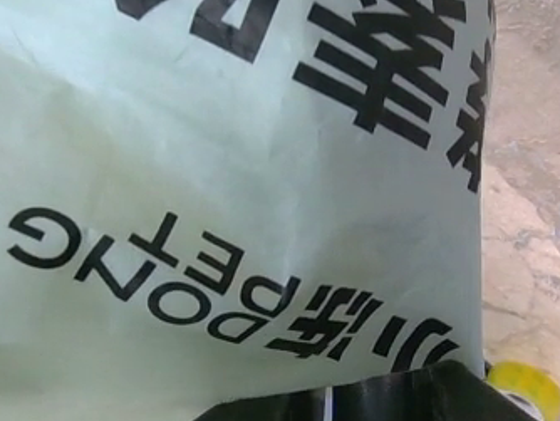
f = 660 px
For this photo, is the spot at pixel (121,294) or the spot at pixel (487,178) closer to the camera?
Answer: The spot at pixel (121,294)
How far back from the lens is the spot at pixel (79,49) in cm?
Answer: 6.6 centimeters
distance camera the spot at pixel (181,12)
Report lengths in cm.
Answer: 6.6 centimeters
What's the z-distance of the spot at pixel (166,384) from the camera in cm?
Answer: 8.0 centimeters
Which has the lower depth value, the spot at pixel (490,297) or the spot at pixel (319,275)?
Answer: The spot at pixel (319,275)
